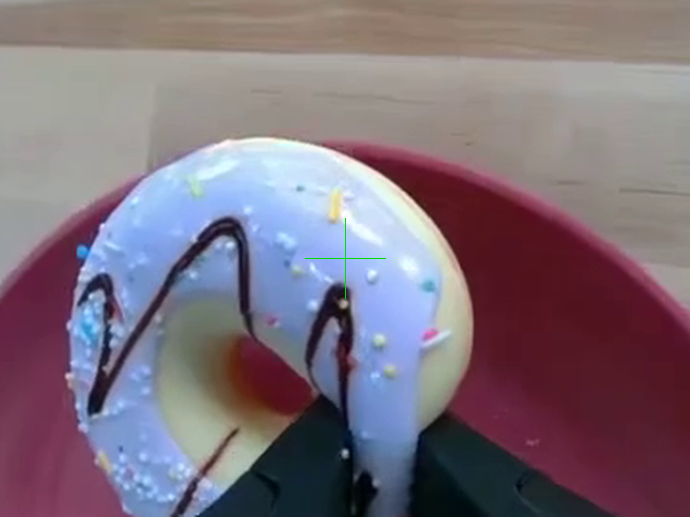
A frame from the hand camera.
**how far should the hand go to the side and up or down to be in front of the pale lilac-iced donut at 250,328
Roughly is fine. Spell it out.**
Left two centimetres and up two centimetres.

